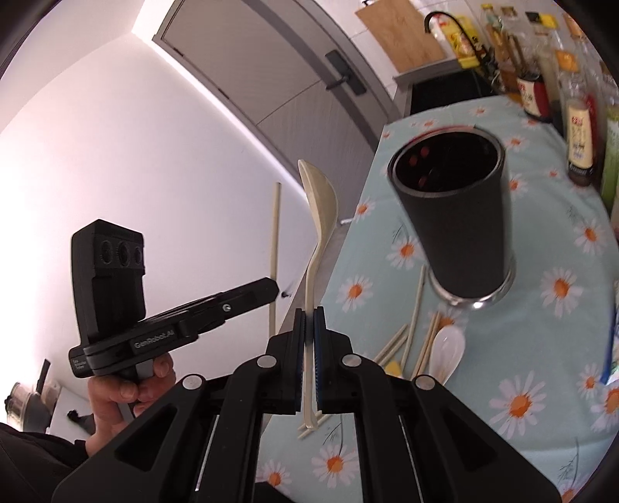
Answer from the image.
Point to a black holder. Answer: x=450, y=217
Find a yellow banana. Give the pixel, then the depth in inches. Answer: not visible
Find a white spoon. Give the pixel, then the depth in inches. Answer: x=447, y=349, 7.7 in
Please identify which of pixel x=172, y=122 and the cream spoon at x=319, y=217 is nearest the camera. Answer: cream spoon at x=319, y=217
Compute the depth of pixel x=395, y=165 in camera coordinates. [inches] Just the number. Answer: 7.4
